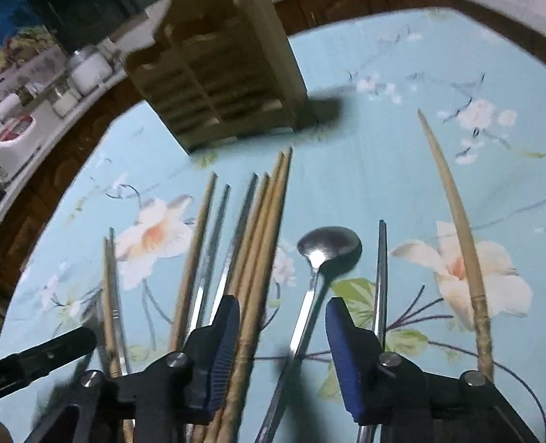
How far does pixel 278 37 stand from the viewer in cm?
22.7

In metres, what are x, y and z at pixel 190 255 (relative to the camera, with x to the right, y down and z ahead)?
(-0.061, 0.025, 0.211)

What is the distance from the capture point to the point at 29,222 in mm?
846

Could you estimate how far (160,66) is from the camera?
237mm

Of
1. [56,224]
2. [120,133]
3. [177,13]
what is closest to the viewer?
[177,13]

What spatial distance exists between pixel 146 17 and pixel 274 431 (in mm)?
2112

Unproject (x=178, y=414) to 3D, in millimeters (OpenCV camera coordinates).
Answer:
(-24, 48, 60)

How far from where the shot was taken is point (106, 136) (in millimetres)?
591

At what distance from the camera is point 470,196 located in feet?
0.489

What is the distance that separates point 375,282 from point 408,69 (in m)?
0.250

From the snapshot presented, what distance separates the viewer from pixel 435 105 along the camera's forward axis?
0.212m

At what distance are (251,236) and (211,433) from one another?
0.416ft

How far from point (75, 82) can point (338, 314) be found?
6.746ft

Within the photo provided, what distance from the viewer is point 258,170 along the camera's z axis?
9.73 inches

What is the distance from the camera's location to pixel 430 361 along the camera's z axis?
0.353 ft

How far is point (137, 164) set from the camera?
0.379m

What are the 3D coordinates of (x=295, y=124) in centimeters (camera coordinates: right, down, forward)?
(2.1, -9.0, 26.5)

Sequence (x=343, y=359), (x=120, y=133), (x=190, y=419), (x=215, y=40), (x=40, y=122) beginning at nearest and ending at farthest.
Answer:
(x=190, y=419) < (x=343, y=359) < (x=215, y=40) < (x=120, y=133) < (x=40, y=122)

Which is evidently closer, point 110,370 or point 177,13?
point 110,370

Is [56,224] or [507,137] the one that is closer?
[507,137]

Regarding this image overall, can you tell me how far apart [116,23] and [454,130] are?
7.597 feet
